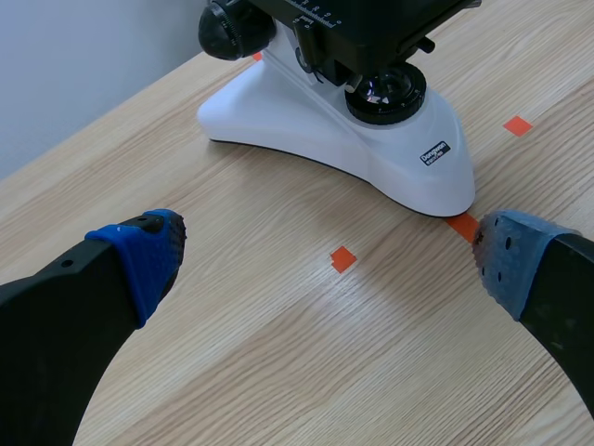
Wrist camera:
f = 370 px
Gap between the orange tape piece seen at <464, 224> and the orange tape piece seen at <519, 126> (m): 0.100
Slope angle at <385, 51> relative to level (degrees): 88
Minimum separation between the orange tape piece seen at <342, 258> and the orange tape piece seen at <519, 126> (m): 0.194
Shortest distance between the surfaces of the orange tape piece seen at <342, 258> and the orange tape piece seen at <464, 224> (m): 0.085
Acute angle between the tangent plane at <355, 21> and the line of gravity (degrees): 84
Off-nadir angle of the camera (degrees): 33
